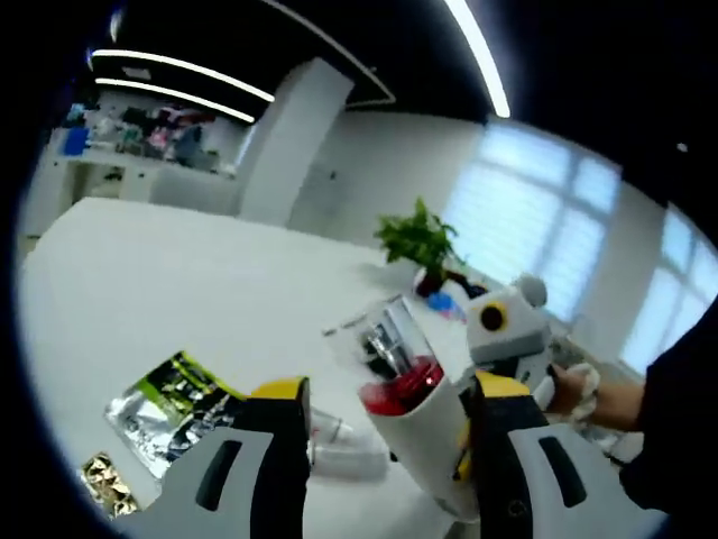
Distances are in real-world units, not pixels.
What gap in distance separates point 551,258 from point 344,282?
192.3 cm

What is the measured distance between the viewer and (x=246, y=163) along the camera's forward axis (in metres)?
2.177

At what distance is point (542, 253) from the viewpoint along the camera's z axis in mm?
1804

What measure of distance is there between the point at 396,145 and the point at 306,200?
4.931 ft

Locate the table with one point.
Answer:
(168,281)

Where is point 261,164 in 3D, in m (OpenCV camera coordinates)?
(-1.280, -1.189, 2.094)

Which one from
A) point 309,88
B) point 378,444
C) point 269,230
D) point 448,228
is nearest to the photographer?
point 378,444

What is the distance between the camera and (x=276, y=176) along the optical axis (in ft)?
7.588

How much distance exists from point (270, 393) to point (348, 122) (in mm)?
3681

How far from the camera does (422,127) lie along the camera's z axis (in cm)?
239.2

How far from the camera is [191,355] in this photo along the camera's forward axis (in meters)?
0.222

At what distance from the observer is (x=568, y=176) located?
163.1cm

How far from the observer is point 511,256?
6.444 ft

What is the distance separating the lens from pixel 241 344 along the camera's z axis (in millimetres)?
300

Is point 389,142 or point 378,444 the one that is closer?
point 378,444

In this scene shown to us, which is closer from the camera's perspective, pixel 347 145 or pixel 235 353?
pixel 235 353

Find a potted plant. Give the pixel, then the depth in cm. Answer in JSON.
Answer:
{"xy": [421, 241], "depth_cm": 93.2}

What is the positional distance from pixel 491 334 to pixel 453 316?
2.419 ft

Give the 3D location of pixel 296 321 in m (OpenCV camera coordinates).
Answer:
(-0.165, 0.086, 0.434)

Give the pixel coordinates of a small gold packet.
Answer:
(107,477)
